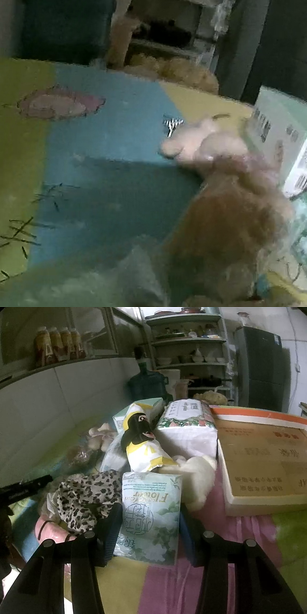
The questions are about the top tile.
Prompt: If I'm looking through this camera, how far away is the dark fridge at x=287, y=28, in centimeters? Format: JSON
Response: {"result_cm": 180.7}

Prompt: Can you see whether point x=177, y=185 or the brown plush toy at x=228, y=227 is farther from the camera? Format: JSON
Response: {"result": "point x=177, y=185"}

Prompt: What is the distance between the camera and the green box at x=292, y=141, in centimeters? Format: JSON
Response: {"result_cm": 22.3}

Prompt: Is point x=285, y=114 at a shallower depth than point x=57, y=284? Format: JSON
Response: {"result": false}

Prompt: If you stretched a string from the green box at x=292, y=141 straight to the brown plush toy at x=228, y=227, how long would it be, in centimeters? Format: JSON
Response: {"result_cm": 11.1}

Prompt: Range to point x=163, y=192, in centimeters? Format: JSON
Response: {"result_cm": 21.2}

